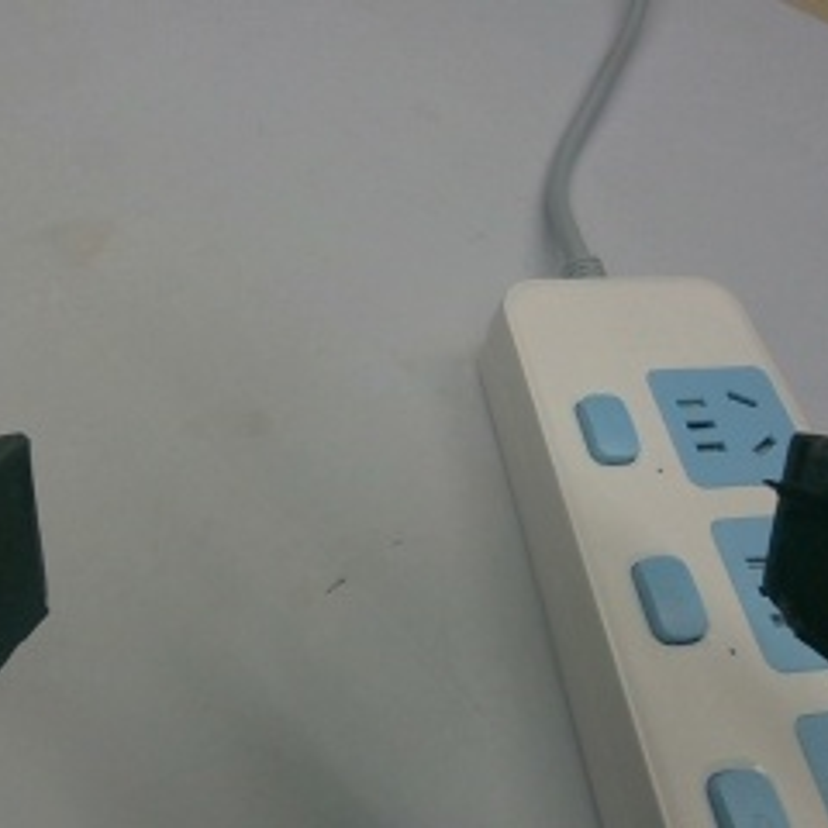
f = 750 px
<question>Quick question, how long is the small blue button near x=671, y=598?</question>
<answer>1.9 cm</answer>
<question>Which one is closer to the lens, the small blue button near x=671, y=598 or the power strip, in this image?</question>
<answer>the small blue button</answer>
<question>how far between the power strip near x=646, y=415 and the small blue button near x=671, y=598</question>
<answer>4.7 cm</answer>
